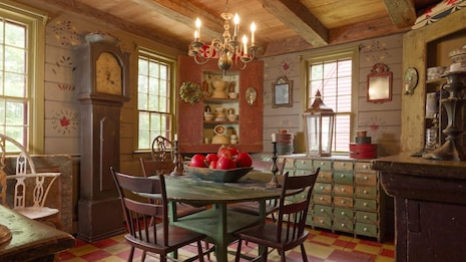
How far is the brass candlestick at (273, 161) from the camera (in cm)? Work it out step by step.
Edges: (276, 141), (271, 187)
Real size ≈ 36.9 cm
Size in pixels = √((276 − 271)² + (187 − 141)²) = 46 px
Focal length ≈ 290 px
Distance from the camera = focal length × real size / size in pixels = 290 × 36.9 / 46 = 232.6 cm
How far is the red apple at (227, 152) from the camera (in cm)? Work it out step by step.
Edges: (218, 150), (238, 153)
Real size ≈ 17.6 cm
Size in pixels = √((238 − 218)² + (153 − 150)²) = 20 px
Distance from the camera = focal length × real size / size in pixels = 290 × 17.6 / 20 = 255.2 cm
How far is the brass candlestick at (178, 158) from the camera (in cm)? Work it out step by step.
Edges: (177, 140), (173, 175)
Real size ≈ 34.8 cm
Size in pixels = √((177 − 173)² + (175 − 140)²) = 35 px
Distance from the camera = focal length × real size / size in pixels = 290 × 34.8 / 35 = 288.3 cm
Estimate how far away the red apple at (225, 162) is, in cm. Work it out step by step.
Edges: (215, 166), (236, 166)
Real size ≈ 16.9 cm
Size in pixels = 236 − 215 = 21 px
Distance from the camera = focal length × real size / size in pixels = 290 × 16.9 / 21 = 233.4 cm
